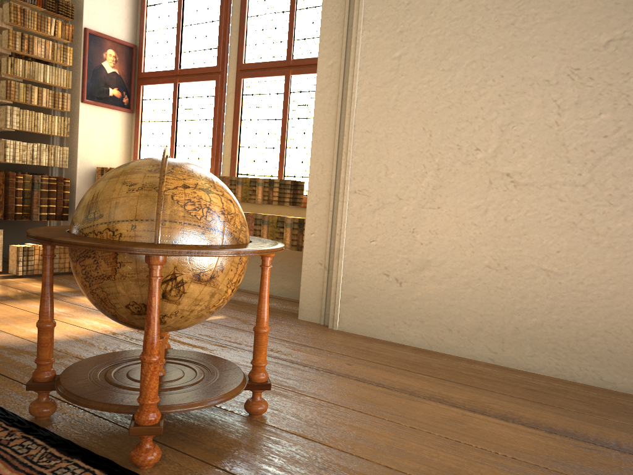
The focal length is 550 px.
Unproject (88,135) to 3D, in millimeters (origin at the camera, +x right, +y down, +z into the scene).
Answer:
(-3198, -1577, 7673)

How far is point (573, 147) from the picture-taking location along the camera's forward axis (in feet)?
13.7

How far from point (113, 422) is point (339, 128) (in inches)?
137

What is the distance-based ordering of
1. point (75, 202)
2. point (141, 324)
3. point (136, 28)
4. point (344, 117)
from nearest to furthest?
point (141, 324)
point (344, 117)
point (75, 202)
point (136, 28)

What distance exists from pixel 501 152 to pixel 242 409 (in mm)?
2885

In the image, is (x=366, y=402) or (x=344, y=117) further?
(x=344, y=117)

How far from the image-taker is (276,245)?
9.15 feet

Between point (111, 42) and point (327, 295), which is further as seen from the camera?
point (111, 42)

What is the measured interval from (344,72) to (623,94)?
7.98 ft

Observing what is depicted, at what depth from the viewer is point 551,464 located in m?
2.76

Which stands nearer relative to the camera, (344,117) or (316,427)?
(316,427)

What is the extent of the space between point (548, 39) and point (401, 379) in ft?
9.29

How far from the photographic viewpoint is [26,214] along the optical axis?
6994 millimetres

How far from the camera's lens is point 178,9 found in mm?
7580

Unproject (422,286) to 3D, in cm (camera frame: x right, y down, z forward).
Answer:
(94, 33, 485)

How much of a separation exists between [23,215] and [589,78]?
649cm

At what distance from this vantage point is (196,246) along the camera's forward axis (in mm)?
2428

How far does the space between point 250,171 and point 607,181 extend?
4300mm

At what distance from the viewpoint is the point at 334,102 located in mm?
5372

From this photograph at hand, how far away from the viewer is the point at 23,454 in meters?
2.39

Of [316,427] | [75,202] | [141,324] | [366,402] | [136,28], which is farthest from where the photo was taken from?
[136,28]

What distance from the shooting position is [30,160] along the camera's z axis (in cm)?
704

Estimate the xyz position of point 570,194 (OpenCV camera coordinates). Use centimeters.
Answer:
(194, -41, 419)
